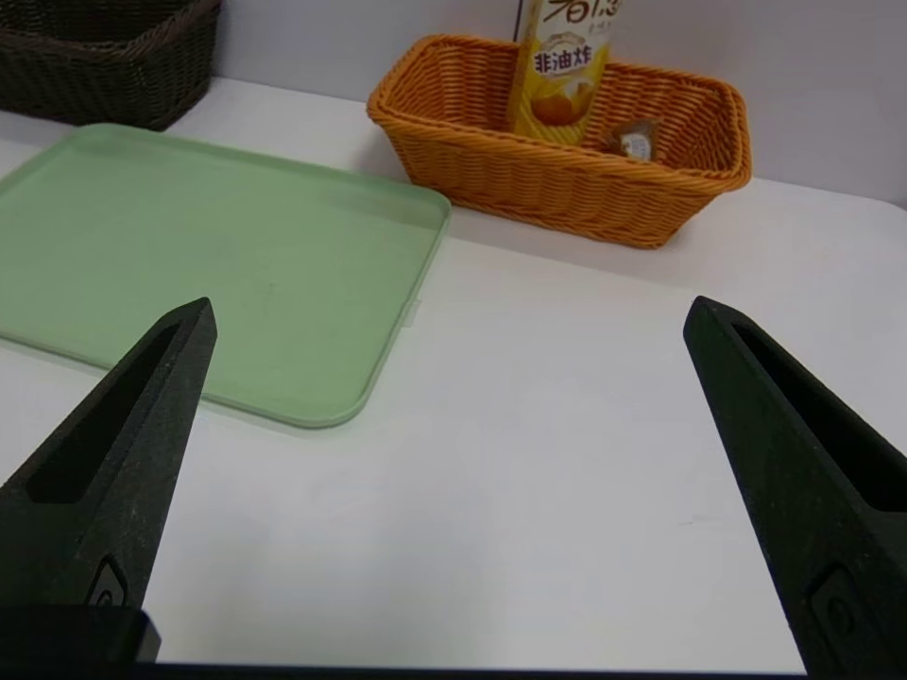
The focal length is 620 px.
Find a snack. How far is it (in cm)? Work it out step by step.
Position in the image: (547, 41)
Endpoints: (519, 56), (601, 74)
Apparent size = sqrt((601 - 519)**2 + (74 - 56)**2) = 84 px
True size ~ 6.3 cm
Depth = focal length * true size / apparent size = 620 * 6.3 / 84 = 46.5 cm
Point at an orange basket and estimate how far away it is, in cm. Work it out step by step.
Position in the image: (576, 190)
Endpoints: (368, 108), (749, 175)
Apparent size = sqrt((749 - 368)**2 + (175 - 108)**2) = 387 px
True size ~ 28.3 cm
Depth = focal length * true size / apparent size = 620 * 28.3 / 387 = 45.3 cm
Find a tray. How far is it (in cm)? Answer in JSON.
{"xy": [145, 220], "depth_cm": 50.7}
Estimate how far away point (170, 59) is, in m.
0.570
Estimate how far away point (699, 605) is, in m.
0.305
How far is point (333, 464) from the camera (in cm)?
35.6
